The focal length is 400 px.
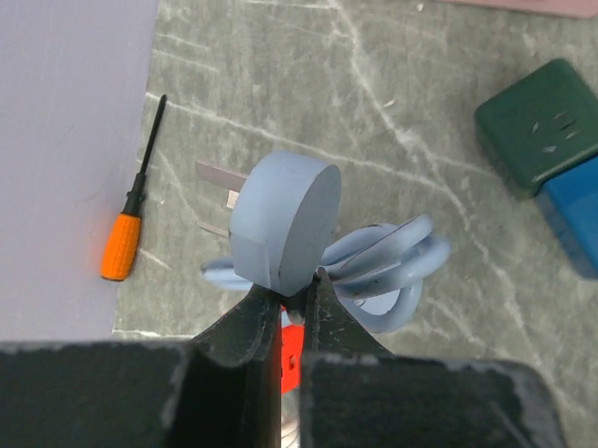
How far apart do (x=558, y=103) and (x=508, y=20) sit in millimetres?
102

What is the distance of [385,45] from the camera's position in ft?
1.034

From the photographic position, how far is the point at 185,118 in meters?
0.395

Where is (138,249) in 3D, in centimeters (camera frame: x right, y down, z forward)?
(-15.9, 2.6, 40.7)

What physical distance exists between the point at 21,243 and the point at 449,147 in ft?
1.122

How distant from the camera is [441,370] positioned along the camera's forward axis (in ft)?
0.108

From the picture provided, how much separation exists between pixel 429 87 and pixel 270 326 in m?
0.264

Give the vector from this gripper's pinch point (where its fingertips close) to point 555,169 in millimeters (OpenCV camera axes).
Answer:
(136, -48, 59)

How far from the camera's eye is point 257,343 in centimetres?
7.9

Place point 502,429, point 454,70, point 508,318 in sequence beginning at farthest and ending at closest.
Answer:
1. point 454,70
2. point 508,318
3. point 502,429

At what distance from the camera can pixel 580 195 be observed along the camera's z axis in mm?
201

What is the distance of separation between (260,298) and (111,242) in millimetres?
329

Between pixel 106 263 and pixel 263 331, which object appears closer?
pixel 263 331

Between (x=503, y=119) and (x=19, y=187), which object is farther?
(x=19, y=187)

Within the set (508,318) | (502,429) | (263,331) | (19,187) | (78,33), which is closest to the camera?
(502,429)

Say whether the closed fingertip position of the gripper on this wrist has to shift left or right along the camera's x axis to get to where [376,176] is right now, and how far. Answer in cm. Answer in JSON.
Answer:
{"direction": "right", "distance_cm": 5.9}

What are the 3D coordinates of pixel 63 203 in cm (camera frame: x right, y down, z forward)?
(-20.5, -1.7, 35.9)

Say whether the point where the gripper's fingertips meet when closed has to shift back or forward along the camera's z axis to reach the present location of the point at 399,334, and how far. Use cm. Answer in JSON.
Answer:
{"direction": "forward", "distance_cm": 14.2}

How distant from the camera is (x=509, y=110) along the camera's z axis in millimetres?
223

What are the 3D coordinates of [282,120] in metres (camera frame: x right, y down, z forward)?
(-0.014, -0.089, 0.349)

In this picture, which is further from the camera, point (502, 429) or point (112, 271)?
point (112, 271)

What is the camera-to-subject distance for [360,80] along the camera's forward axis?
322 millimetres

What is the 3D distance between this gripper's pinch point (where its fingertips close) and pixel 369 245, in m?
0.029

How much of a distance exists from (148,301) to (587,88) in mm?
384

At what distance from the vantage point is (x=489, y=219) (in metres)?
0.272

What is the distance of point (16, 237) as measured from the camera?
327 millimetres

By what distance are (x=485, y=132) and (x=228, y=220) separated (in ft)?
0.733
